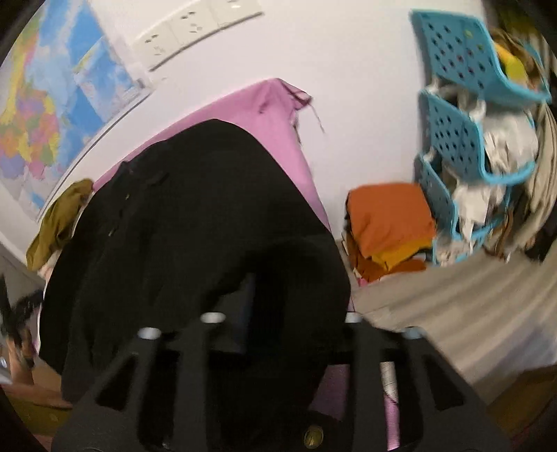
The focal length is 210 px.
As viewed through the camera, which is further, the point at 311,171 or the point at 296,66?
the point at 311,171

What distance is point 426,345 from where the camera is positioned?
0.064 metres

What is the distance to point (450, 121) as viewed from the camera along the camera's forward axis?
32.2 cm

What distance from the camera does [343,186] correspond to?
590mm

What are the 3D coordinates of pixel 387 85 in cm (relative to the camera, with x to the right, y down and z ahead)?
(24.9, -32.3, 37.2)

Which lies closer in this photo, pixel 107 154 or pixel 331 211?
pixel 107 154

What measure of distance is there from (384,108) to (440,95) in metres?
0.163

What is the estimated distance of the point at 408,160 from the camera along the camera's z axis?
0.534m

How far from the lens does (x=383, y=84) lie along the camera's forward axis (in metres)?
0.371

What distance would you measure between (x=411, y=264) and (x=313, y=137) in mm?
458

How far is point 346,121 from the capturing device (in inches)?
17.36

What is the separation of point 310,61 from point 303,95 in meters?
0.078

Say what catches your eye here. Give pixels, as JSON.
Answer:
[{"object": "black coat", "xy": [195, 208]}, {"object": "pink sheet", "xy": [272, 107]}]

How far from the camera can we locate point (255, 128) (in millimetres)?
307

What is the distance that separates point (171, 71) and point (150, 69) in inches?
1.93

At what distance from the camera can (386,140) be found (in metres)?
0.483

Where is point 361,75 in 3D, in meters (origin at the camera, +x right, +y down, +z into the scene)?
(0.178, -0.326, 0.356)

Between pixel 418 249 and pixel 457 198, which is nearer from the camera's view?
pixel 457 198
